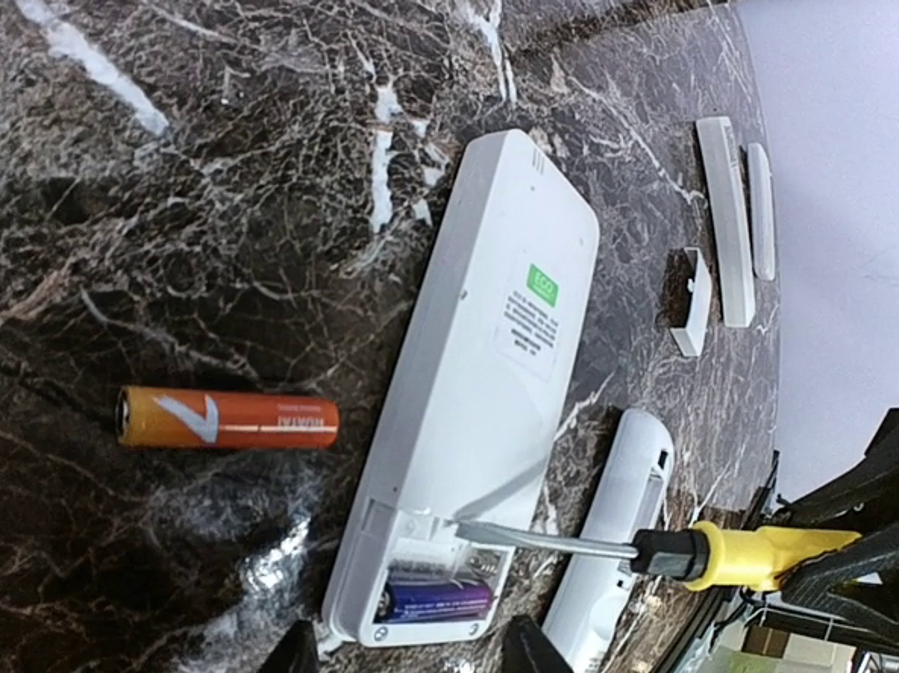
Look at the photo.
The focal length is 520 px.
Which image direction, right or left, takes a centred tool away from the orange battery at column 156, row 417?
right
If the photo were rotated a quarter turn clockwise, would the orange battery at column 156, row 417 end up nearer the top or bottom?
top
